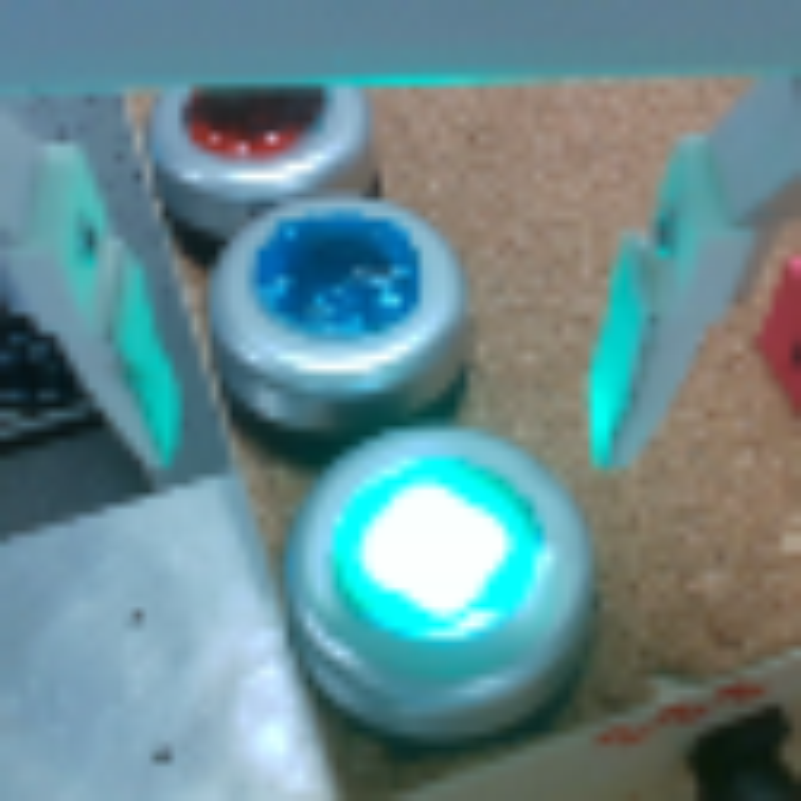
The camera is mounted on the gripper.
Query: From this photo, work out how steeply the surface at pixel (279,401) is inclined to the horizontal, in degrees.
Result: 85
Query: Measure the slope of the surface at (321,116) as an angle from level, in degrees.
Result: 13
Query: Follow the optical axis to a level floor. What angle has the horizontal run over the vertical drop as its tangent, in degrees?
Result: 37
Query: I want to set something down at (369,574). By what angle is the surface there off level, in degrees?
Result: 2
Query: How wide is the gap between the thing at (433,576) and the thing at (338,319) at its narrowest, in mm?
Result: 14
